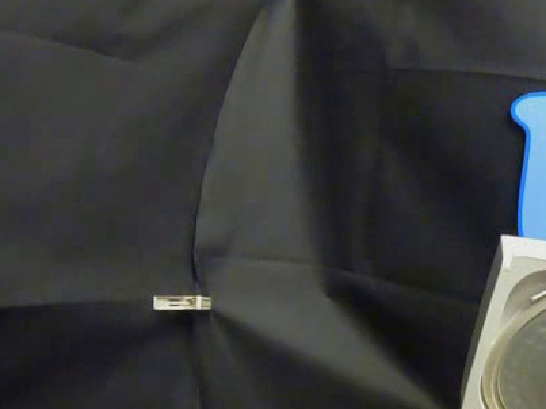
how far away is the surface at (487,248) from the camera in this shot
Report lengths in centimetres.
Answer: about 56.5cm
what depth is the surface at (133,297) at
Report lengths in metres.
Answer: about 0.625m
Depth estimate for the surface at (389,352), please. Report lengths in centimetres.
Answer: about 70.4cm
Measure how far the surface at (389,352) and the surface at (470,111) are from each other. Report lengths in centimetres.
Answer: about 48.5cm
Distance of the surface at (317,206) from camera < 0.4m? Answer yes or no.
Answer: no
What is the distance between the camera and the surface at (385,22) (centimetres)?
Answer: about 68.2cm
